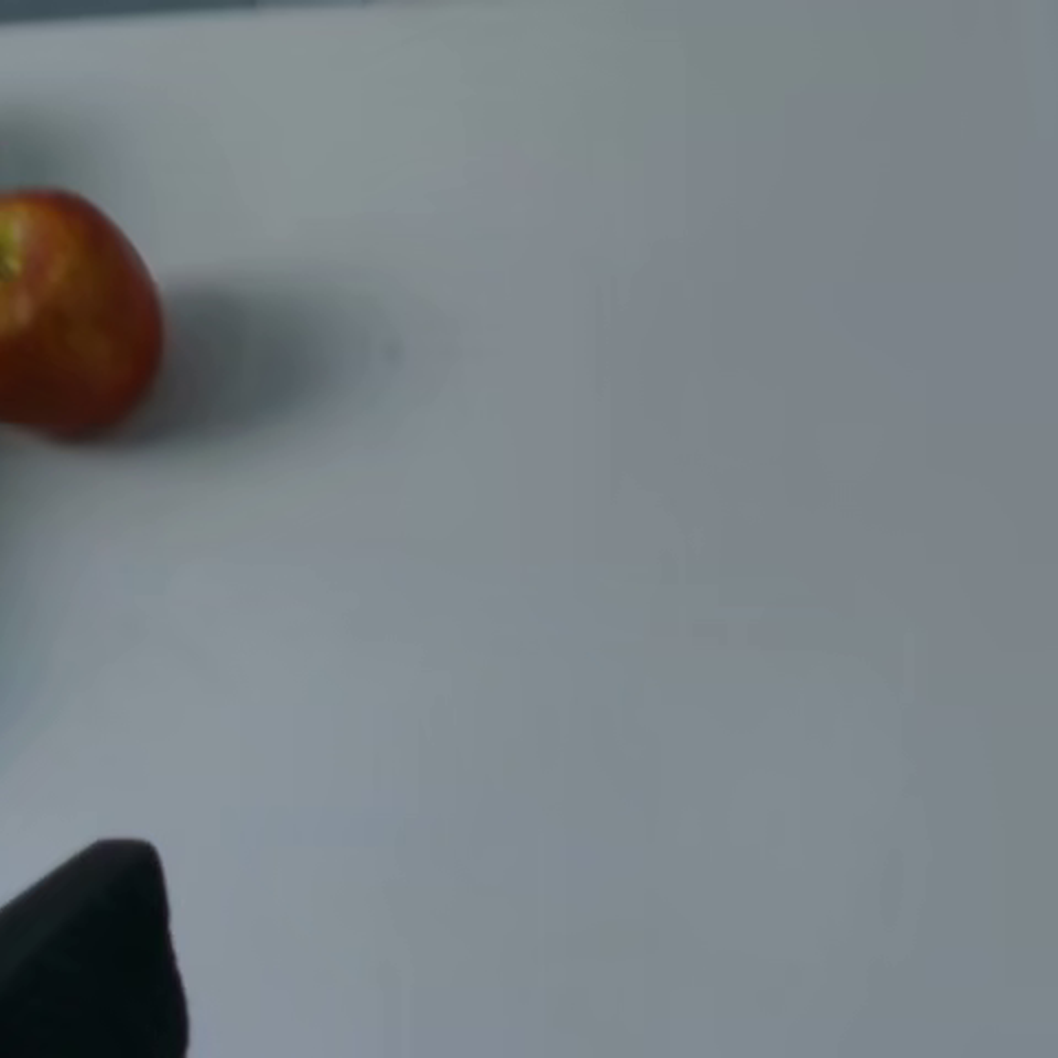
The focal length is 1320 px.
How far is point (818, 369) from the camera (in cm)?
49.1
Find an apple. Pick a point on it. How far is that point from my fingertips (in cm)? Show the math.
Where the fingertips would meet: at (690, 878), depth ≈ 12.0 cm
Apple: at (47, 309), depth ≈ 44.9 cm
Forward = object depth − fingertip depth = 44.9 − 12.0 = 32.9 cm
Right of the fingertips ≈ -20.2 cm
Down from the fingertips ≈ -10.7 cm
Distance = √(forward² + right² + down²) = √(32.9² + (-20.2)² + (-10.7)²) = 40.1 cm
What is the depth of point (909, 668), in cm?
43.0
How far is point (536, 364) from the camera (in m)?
0.503
